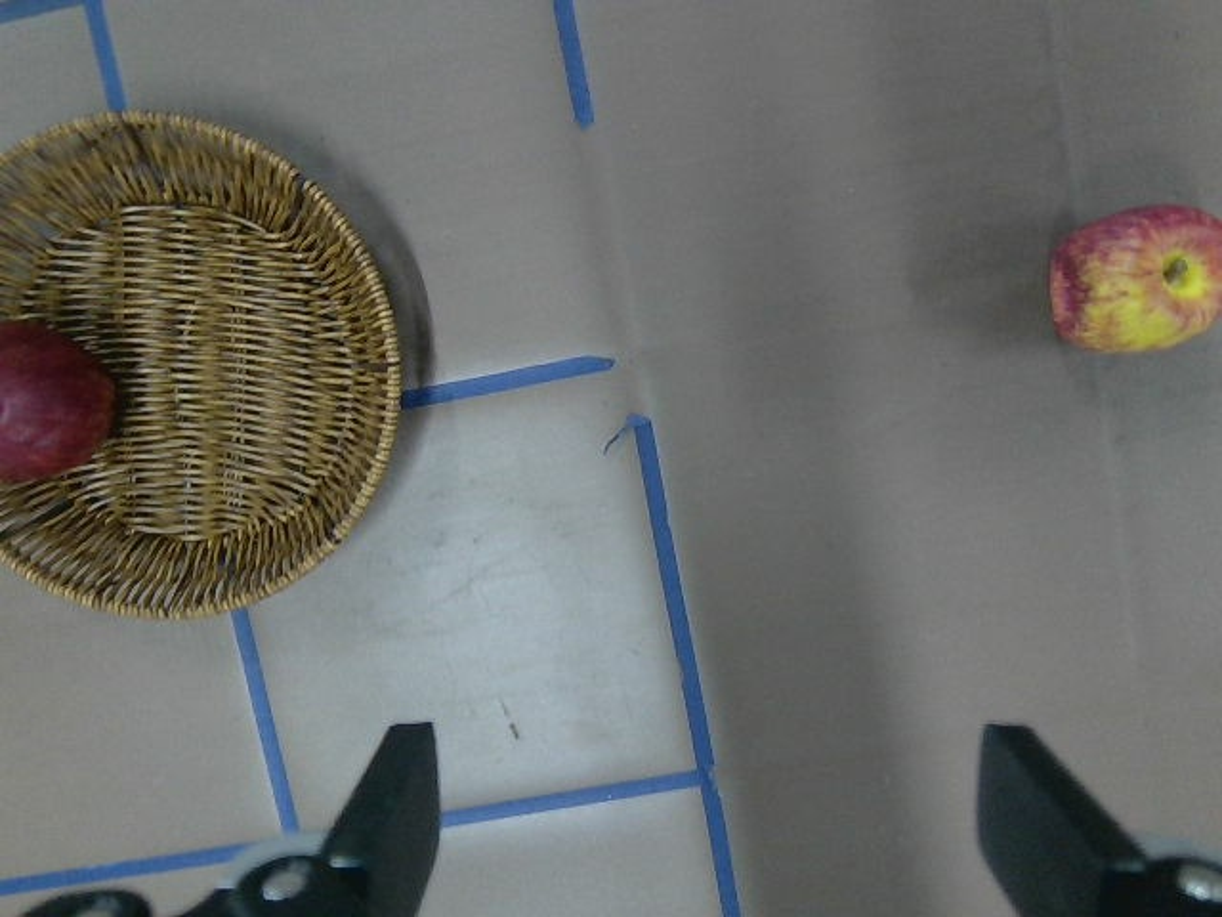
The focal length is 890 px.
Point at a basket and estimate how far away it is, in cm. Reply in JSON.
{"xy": [163, 239], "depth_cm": 45.7}
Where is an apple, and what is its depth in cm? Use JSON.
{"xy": [1135, 281], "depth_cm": 39.1}
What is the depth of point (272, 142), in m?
0.454
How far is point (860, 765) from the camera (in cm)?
48.3
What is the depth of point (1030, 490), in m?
0.465
